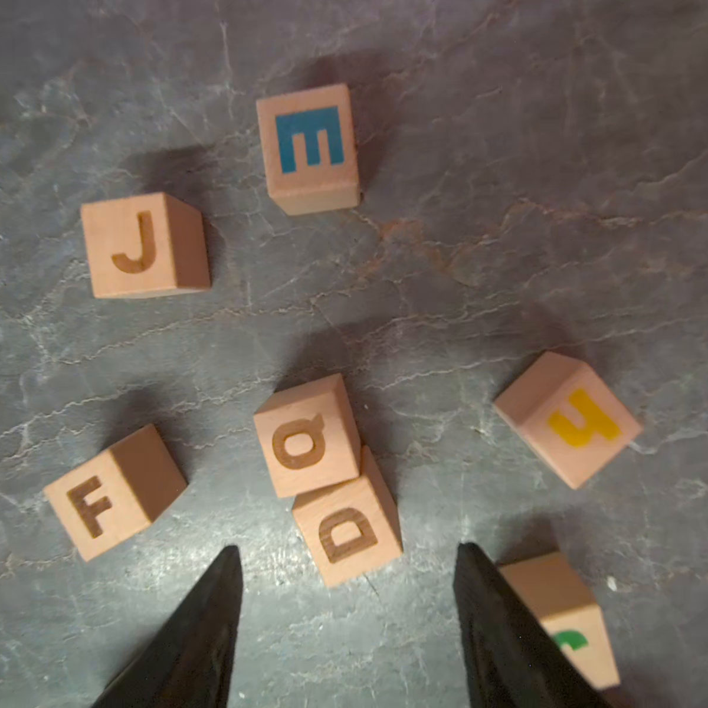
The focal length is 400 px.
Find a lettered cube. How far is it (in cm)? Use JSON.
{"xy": [113, 495], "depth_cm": 13.9}
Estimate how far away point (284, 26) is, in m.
0.148
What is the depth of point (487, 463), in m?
0.161
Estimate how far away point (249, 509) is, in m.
0.169
